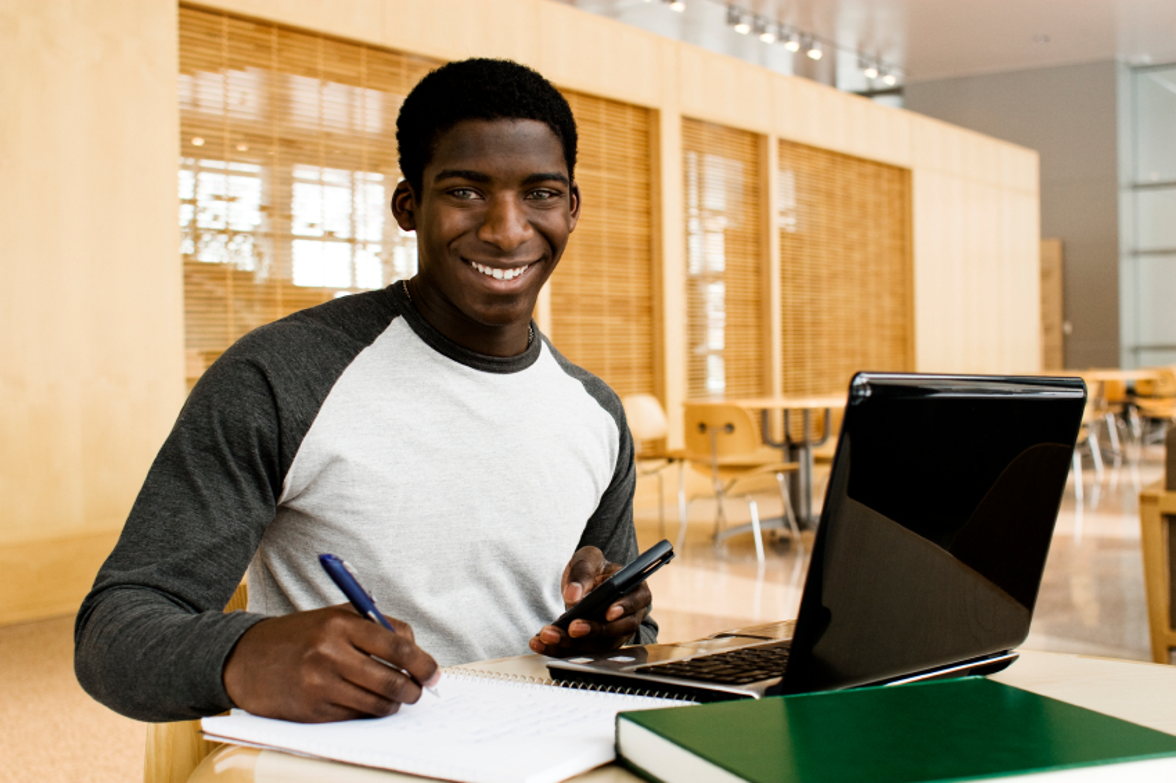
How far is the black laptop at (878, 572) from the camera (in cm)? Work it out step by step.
Opposite edges: (547, 662), (1031, 622)
Real size ≈ 35.7 cm
Apparent size = √((1031 - 547)² + (662 - 622)²) = 486 px
Focal length ≈ 1050 px
Distance = focal length · real size / apparent size = 1050 · 35.7 / 486 = 77.1 cm
